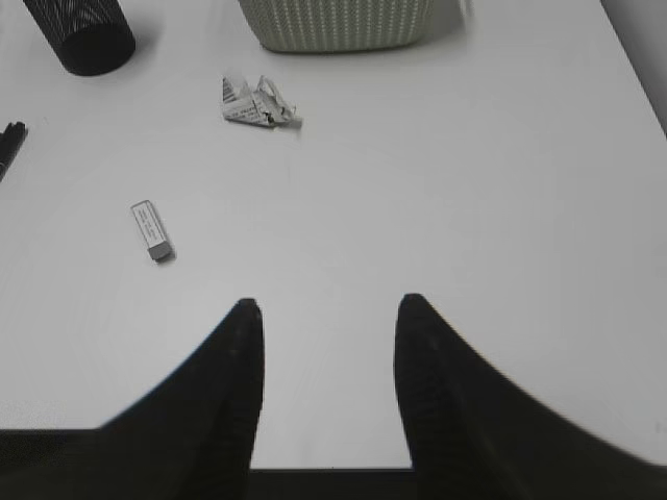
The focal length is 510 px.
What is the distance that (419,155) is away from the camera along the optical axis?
415 millimetres

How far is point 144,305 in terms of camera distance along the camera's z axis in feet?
1.165

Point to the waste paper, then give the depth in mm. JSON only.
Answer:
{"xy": [257, 103], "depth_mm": 455}

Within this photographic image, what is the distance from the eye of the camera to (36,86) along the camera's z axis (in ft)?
1.594

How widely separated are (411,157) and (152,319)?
0.754 ft

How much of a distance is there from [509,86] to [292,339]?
291 millimetres

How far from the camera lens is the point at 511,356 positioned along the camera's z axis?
0.322 m

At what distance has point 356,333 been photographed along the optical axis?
0.335 metres

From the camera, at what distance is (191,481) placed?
62mm

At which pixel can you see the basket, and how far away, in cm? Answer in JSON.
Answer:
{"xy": [344, 26], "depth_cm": 45.8}

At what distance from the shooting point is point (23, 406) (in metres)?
0.322

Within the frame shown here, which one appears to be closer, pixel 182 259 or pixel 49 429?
pixel 49 429

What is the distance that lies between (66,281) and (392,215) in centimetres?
24.1

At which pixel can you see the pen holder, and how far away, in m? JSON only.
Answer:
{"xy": [82, 32], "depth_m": 0.462}

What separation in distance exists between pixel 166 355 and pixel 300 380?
0.090 meters

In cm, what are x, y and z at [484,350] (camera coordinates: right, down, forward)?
(9.4, 7.6, 32.5)

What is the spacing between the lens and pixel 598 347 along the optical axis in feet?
1.056

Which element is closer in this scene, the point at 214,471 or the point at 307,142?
the point at 214,471

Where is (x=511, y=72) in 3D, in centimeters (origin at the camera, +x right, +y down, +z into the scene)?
(15.7, -14.2, 46.0)

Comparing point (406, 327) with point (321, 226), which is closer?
point (406, 327)
